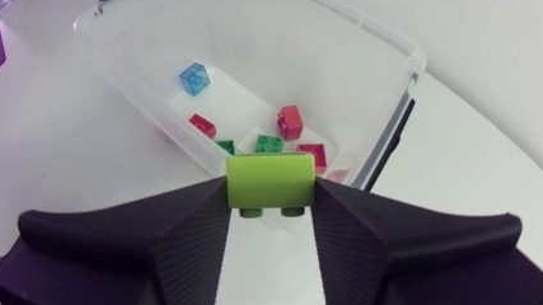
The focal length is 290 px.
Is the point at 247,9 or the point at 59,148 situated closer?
the point at 247,9

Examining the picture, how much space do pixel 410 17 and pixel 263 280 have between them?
0.451 meters

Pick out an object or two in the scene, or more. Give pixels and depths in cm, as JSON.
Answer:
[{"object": "blue brick", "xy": [192, 80], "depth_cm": 36.9}, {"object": "green brick", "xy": [268, 179], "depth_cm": 10.3}, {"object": "red brick", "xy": [289, 121], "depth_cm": 34.4}]

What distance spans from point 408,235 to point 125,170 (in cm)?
35.5

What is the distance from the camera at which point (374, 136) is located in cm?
19.0

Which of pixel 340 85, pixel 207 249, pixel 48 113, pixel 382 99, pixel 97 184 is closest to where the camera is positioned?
pixel 207 249

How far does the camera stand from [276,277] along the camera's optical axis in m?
0.294

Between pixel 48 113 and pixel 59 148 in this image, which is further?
pixel 48 113

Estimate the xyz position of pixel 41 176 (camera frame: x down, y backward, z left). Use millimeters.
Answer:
(48, -315, 324)

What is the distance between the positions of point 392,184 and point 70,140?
0.445 m

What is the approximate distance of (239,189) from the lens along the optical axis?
103 mm

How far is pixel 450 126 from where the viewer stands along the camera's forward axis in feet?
1.302

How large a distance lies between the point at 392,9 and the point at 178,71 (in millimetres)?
367

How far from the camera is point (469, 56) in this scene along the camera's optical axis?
0.378m

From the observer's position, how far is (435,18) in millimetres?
377

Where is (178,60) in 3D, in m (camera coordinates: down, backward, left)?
(-0.119, -0.355, 0.124)

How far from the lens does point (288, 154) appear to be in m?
0.106

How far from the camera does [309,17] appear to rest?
0.260 metres
